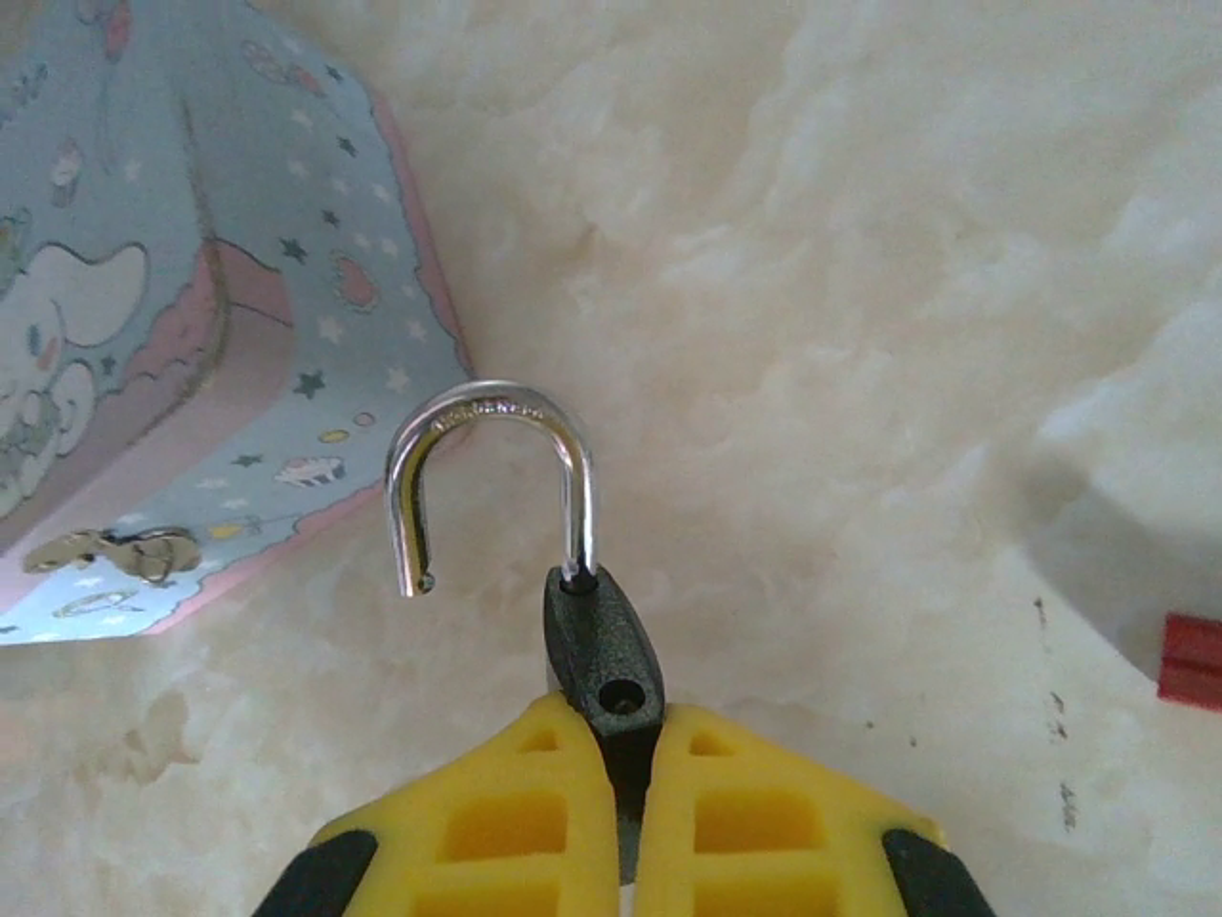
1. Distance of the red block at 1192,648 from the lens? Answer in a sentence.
It's 0.113 m away.
